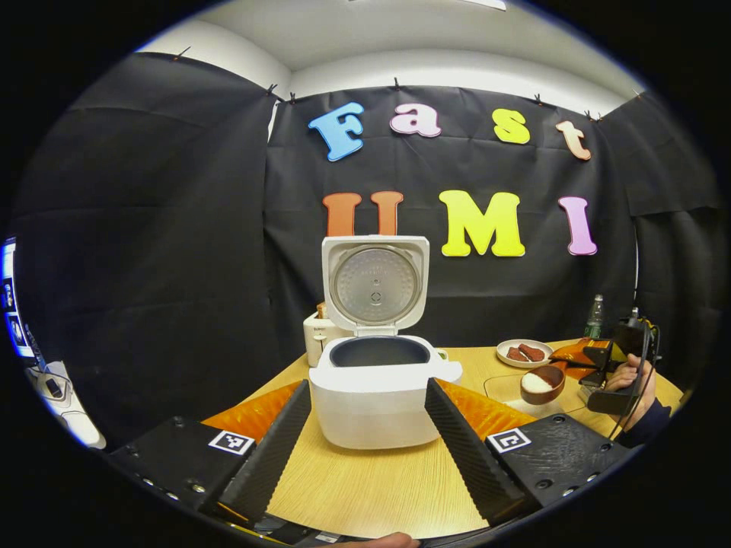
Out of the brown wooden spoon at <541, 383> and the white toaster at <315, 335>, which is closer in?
the brown wooden spoon
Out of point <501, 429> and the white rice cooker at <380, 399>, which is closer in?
point <501, 429>
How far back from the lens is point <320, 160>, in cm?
It's 93.1 centimetres away.
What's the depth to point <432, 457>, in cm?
The depth is 27.1 centimetres.
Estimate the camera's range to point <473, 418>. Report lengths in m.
Depth: 0.080 metres.
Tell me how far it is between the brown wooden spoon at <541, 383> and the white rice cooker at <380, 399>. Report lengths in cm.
approx 25.3 centimetres
